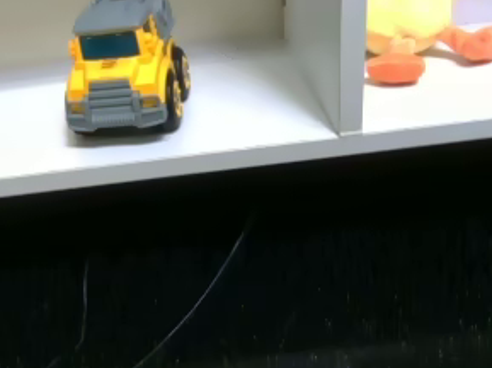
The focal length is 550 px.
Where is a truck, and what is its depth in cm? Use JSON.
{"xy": [130, 82], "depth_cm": 30.1}
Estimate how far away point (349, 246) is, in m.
0.365
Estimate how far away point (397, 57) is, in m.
0.335
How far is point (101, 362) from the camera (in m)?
0.306
